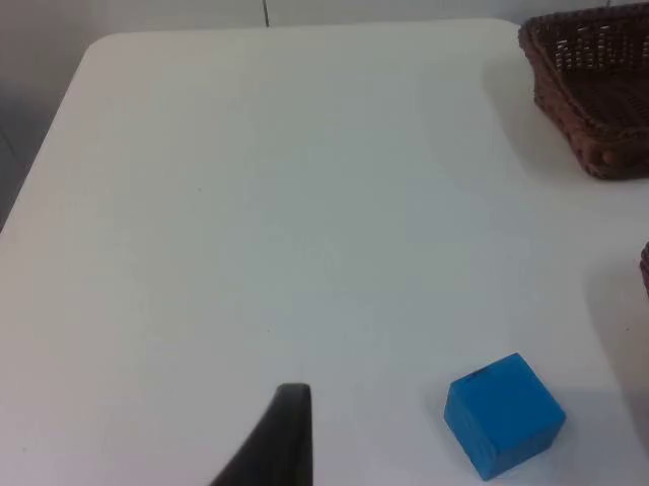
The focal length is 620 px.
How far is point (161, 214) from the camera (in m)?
0.558
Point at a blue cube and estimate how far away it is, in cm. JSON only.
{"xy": [504, 414], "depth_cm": 37.1}
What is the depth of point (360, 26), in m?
0.747
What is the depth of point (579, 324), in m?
0.462
